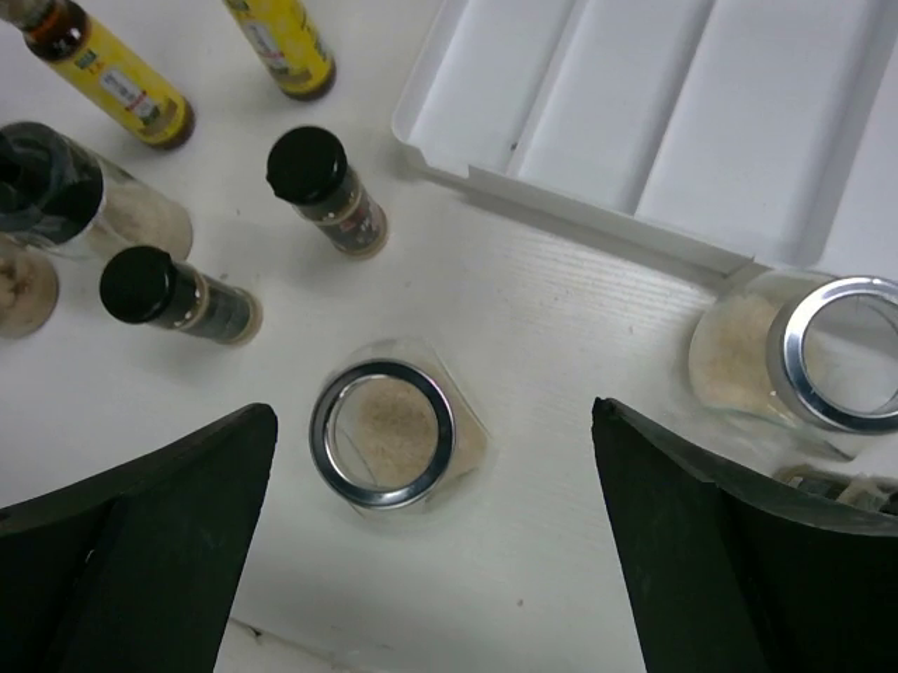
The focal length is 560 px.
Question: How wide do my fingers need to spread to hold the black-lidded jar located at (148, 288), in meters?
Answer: 0.035 meters or so.

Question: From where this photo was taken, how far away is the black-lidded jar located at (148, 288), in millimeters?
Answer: The black-lidded jar located at (148, 288) sits about 272 millimeters away.

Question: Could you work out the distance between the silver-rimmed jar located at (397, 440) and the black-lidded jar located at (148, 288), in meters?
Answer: Somewhere around 0.159 meters.

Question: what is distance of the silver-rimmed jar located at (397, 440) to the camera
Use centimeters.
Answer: About 33.6 centimeters.

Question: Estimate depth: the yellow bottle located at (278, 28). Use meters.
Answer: It's about 0.322 meters away.

